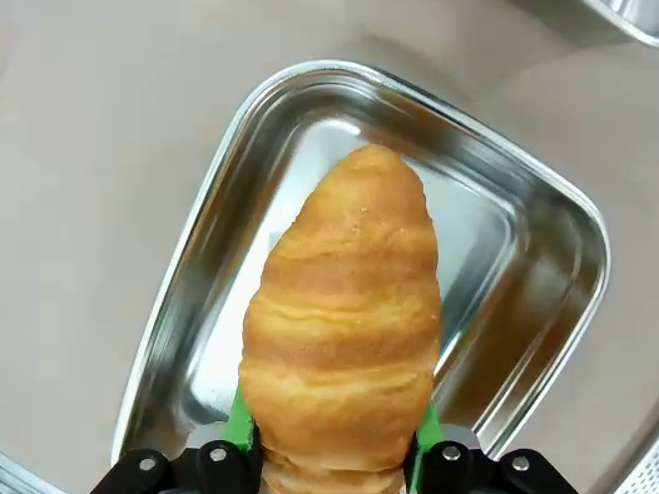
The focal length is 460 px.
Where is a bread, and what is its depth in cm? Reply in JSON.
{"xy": [342, 319], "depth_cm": 10.4}
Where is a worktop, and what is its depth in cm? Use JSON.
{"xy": [65, 92], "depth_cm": 16.5}
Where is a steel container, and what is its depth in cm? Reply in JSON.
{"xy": [509, 236], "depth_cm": 17.7}
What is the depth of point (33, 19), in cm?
15.4
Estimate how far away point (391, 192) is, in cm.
10.7
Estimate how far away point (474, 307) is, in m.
0.186
